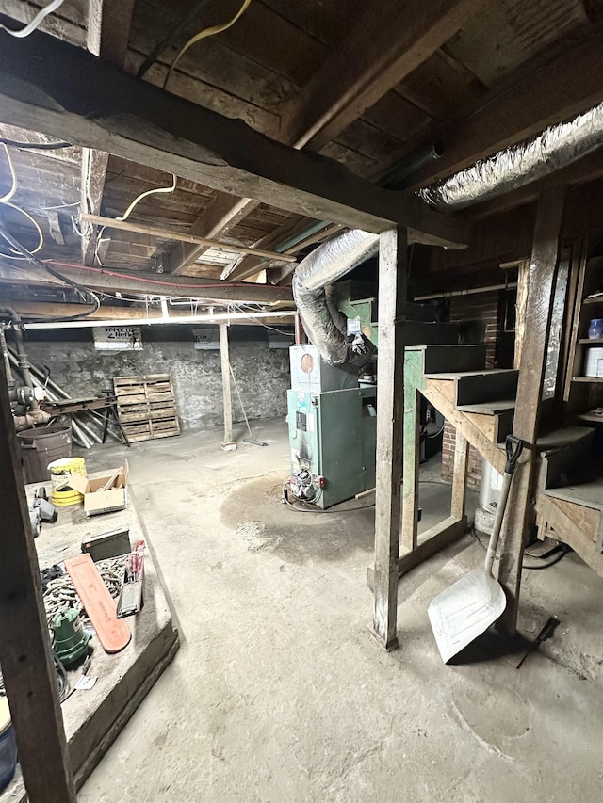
deeper object, the metal pipe @ x=465, y=292 vs the wooden plank @ x=530, y=398 = the metal pipe
max dimension of the wooden plank @ x=530, y=398 = 6 feet
camera-nearest of the white pipe @ x=159, y=321 and the snow shovel = the snow shovel
